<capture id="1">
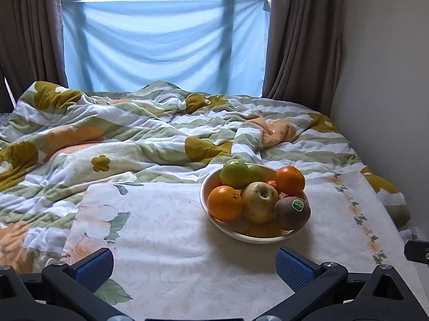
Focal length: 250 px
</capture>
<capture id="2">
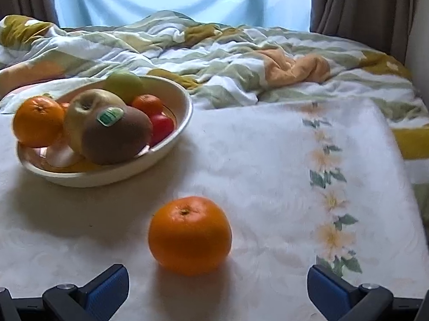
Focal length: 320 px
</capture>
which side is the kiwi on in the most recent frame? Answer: left
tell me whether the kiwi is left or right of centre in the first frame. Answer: right
